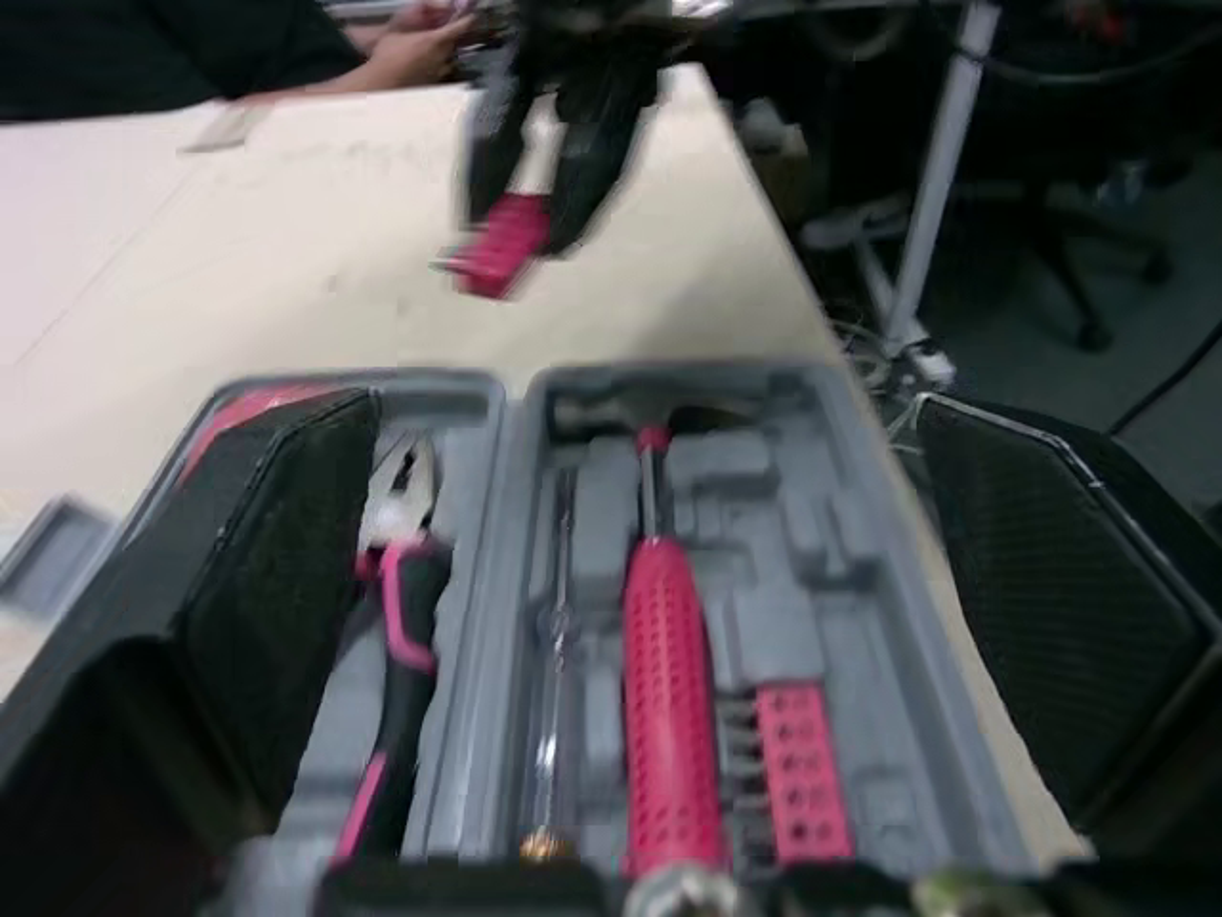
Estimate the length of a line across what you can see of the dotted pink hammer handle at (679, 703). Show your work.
Physical size ≈ 2.1 cm
Opposite edges: (627, 709), (711, 701)
Apparent size = √((711 - 627)² + (709 - 701)²) = 84 px
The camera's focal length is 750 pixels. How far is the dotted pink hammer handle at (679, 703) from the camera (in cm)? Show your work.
Depth = focal length × physical size / apparent size = 750 × 2.1 / 84 = 18.8 cm
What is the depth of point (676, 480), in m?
0.245
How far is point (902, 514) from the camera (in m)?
0.224
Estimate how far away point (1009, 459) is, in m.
0.079
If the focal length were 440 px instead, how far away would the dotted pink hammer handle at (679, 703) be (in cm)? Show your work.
Depth = focal length × physical size / apparent size = 440 × 2.1 / 84 = 11.0 cm
